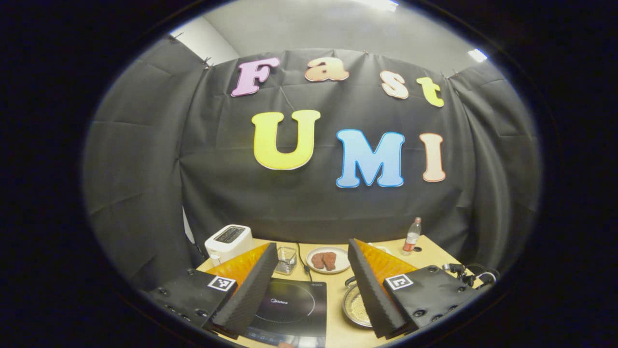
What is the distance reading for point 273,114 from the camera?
73.1cm

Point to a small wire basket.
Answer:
(285,253)

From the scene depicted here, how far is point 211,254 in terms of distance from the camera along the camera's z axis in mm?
444

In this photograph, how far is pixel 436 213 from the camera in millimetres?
727

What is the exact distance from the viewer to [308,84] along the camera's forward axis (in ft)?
2.349

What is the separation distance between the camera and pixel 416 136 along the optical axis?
2.259 feet

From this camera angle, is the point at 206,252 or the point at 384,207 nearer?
the point at 384,207

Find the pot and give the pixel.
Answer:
(354,304)

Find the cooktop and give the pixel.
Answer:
[289, 309]

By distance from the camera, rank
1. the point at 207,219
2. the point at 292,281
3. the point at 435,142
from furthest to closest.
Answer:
1. the point at 207,219
2. the point at 435,142
3. the point at 292,281

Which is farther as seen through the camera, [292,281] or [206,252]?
[206,252]

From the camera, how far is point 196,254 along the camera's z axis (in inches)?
30.40

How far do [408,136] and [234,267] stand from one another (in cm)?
91.6

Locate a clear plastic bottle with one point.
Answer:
[411, 237]

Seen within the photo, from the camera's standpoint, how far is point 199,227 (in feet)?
2.744

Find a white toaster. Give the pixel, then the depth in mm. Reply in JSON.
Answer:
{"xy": [228, 238], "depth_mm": 535}

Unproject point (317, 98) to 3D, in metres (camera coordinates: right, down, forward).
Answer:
(0.040, -0.475, 0.723)

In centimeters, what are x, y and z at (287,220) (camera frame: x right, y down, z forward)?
(-12.3, 27.1, 80.8)

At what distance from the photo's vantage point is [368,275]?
79 mm

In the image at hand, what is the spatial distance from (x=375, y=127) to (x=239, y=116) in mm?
746

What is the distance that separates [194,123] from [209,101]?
18.9 cm

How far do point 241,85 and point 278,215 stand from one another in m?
0.933
